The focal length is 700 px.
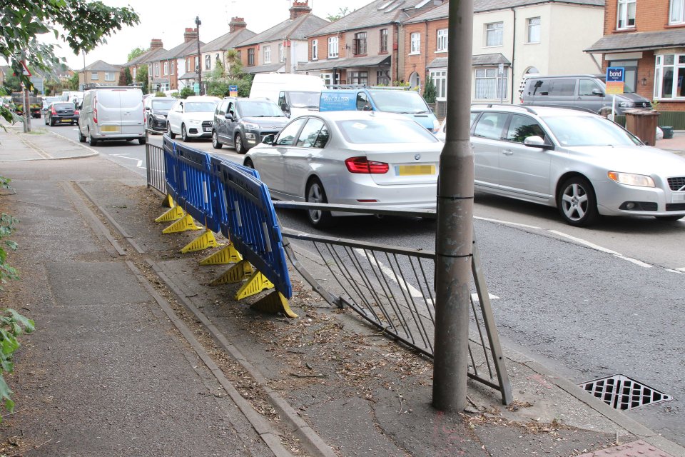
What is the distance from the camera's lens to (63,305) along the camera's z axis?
20.2ft

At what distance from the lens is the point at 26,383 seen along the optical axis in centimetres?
452

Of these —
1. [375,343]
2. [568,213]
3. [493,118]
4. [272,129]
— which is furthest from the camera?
[272,129]

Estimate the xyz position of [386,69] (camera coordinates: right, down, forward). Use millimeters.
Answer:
(3641, -13173, 57938)

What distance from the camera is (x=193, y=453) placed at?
145 inches

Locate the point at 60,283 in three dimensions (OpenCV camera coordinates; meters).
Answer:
(-2.76, 0.54, 6.83)

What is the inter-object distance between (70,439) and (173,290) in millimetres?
2940

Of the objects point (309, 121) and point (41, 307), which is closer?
point (41, 307)

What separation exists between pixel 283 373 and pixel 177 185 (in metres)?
5.39

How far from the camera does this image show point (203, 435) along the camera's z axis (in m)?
3.86

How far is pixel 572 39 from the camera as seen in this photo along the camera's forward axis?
44.2 m

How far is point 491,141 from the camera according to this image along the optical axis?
11.7 metres

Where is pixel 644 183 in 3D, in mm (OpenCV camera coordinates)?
(4047, -597, 9352)

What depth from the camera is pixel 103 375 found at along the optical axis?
4.66m

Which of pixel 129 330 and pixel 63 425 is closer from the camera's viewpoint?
pixel 63 425

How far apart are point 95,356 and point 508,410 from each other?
113 inches

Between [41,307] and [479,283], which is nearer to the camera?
[479,283]

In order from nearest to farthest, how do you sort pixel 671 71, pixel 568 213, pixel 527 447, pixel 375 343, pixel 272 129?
pixel 527 447, pixel 375 343, pixel 568 213, pixel 272 129, pixel 671 71

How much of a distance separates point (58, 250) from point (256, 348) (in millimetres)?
4162

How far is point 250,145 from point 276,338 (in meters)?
17.2

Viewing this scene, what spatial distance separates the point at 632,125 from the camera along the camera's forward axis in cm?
2334

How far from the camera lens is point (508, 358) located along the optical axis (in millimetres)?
4969

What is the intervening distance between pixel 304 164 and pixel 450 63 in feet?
20.5
